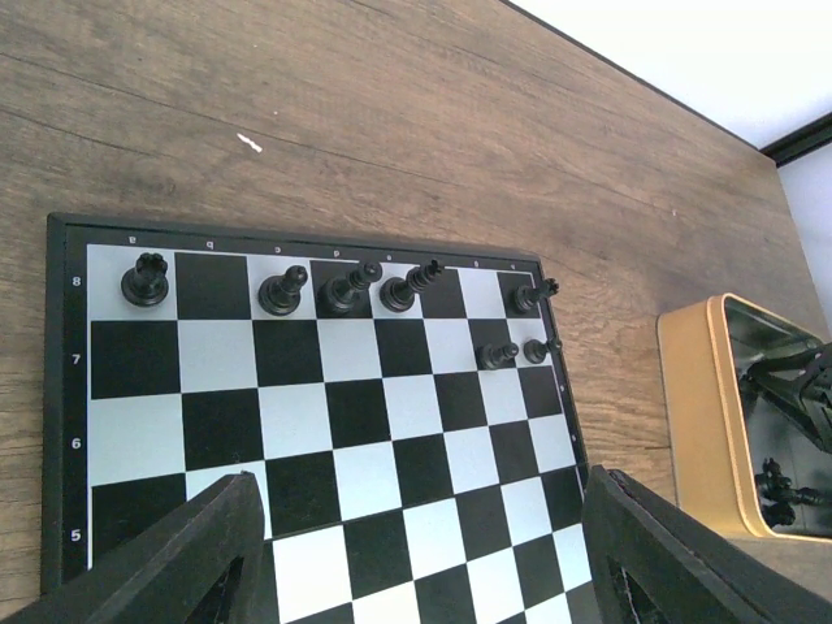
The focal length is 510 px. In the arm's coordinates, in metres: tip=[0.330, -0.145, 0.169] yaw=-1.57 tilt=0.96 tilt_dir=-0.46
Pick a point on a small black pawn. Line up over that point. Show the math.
Small black pawn: pixel (399, 291)
Spot straight below the gripper: (229, 515)
Gap right in the picture ≈ 0.065 m
Gap up in the picture ≈ 0.110 m
Picture right, in the arm's axes = (cos(yaw), sin(yaw)) = (cos(-1.57), sin(-1.57)) = (0.001, -1.000)
Picture up, in the arm's axes = (-sin(yaw), cos(yaw)) = (1.000, 0.001)
Move = gap right × picture right + gap up × picture up = 0.065 × (0.001, -1.000) + 0.110 × (1.000, 0.001) = (0.110, -0.065) m
Target = tip + move = (0.330, -0.145) + (0.110, -0.065) = (0.440, -0.210) m
Distance to move = √(0.110² + (-0.065)²) = 0.128 m
Lined up to begin with (within 0.02 m)? 0.128 ≥ 0.02, so no
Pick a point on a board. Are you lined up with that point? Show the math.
Board: pixel (420, 473)
Spot straight below the gripper: (229, 515)
Gap right in the picture ≈ 0.086 m
Gap up in the picture ≈ 0.020 m
Picture right, in the arm's axes = (cos(yaw), sin(yaw)) = (cos(-1.57), sin(-1.57)) = (0.001, -1.000)
Picture up, in the arm's axes = (-sin(yaw), cos(yaw)) = (1.000, 0.001)
Move = gap right × picture right + gap up × picture up = 0.086 × (0.001, -1.000) + 0.020 × (1.000, 0.001) = (0.020, -0.086) m
Target = tip + move = (0.330, -0.145) + (0.020, -0.086) = (0.350, -0.231) m
Distance to move = √(0.020² + (-0.086)²) = 0.088 m
Lined up (within 0.02 m)? 0.088 ≥ 0.02, so no
